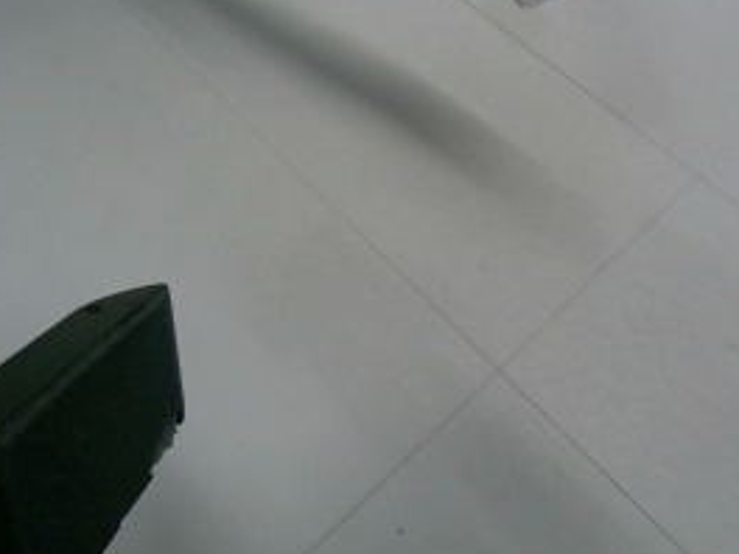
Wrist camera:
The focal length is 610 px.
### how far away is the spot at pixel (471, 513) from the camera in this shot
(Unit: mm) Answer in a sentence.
The spot at pixel (471, 513) sits 154 mm from the camera.

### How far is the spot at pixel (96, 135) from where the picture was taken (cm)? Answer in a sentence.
From the lens, the spot at pixel (96, 135) is about 20.9 cm away.

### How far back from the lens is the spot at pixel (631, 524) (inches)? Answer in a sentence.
In camera coordinates, the spot at pixel (631, 524) has a depth of 5.9 in.

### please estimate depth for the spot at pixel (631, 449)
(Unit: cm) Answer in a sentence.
Measured from the camera, the spot at pixel (631, 449) is 15.6 cm away.

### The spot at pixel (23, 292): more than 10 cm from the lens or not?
yes

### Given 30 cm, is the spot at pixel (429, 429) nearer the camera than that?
yes

